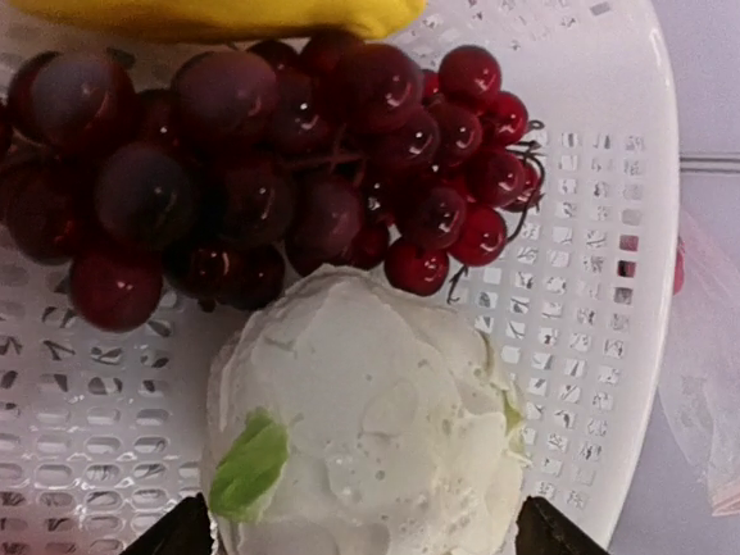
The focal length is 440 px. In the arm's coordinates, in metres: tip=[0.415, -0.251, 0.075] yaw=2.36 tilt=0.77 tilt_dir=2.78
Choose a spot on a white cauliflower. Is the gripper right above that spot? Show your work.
White cauliflower: at (367, 449)
Where the gripper would land: (364, 523)
Error right in the image ≈ 0.001 m
Error up in the image ≈ 0.019 m
Image right, in the arm's axes = (cos(yaw), sin(yaw)) = (cos(2.36), sin(2.36)) = (-0.710, 0.704)
Image up, in the arm's axes = (-sin(yaw), cos(yaw)) = (-0.704, -0.710)
Move = error right × image right + error up × image up = 0.001 × (-0.710, 0.704) + 0.019 × (-0.704, -0.710) = (-0.014, -0.013) m
Target = tip + move = (0.415, -0.251) + (-0.014, -0.013) = (0.401, -0.264) m
Distance to move = √((-0.014)² + (-0.013)²) = 0.019 m
Lined up (within 0.02 m)? 0.019 < 0.02, so yes
